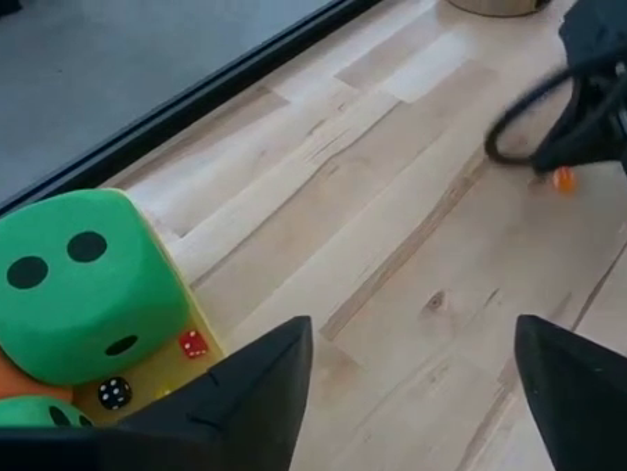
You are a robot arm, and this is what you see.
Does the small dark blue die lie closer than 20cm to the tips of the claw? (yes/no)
no

